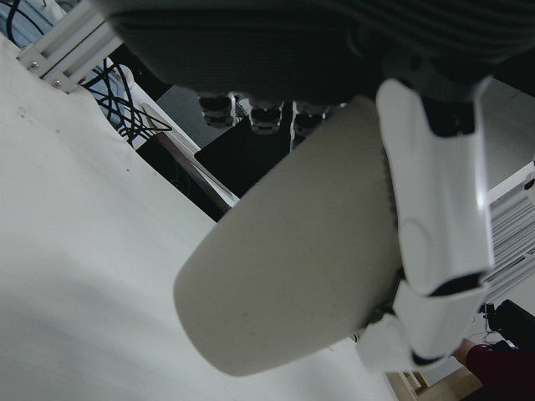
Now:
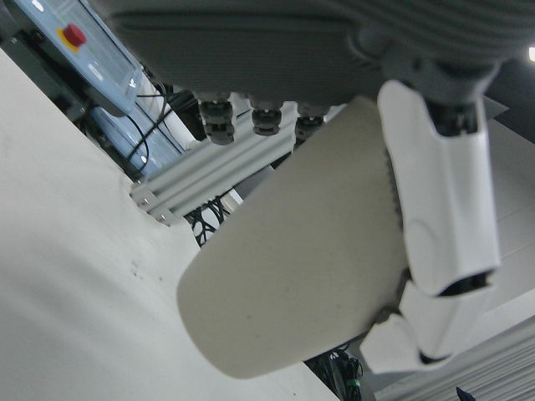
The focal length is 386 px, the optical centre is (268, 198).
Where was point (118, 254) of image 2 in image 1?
[0, 97]
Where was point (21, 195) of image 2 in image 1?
out of view
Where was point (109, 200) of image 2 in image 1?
out of view
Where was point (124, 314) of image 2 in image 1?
[8, 142]
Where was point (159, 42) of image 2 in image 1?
on the gripper
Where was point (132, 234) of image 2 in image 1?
[20, 88]
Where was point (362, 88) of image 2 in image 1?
on the gripper
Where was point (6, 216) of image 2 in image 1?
out of view
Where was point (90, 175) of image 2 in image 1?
out of view
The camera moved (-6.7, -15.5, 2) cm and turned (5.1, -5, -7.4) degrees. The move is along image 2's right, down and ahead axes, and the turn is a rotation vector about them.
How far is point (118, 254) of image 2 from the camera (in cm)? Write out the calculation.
Same point in image 1: (0, 97)
Lens distortion: small
Corrected for the turn = (0, 97) rotated by (-5.1, 5, 7.4) degrees = (64, 108)
Disparity in y = 108 − 254 = -146 px
Pixels from centre = 108 − 198 = -90 px
Depth = (focal length × move down − pixels from centre × move ahead) ÷ disparity = (386 × (-15.5) − (-90) × 2) ÷ (-146) = (-5983 − (-180)) ÷ (-146) = -5803 ÷ (-146) = 39.7 cm
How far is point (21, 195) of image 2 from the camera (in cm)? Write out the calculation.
Same point in image 1: out of view, so can't triangulate
Depth by eye ≈ 32.0 cm
